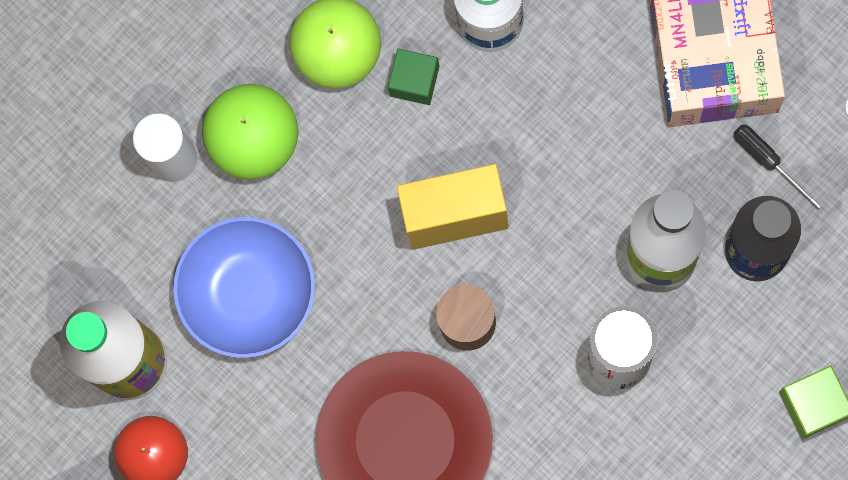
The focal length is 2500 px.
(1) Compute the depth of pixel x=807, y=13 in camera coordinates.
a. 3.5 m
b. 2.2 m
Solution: b
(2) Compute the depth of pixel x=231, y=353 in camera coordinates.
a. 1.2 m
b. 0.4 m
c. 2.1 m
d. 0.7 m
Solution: c
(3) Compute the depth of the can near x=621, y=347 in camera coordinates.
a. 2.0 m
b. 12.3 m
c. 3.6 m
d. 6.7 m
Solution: a
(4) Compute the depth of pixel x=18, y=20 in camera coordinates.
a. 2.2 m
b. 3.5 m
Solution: a
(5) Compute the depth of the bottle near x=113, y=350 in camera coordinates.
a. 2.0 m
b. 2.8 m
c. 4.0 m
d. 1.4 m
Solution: a
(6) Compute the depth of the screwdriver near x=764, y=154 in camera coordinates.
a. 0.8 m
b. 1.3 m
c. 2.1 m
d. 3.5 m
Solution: c
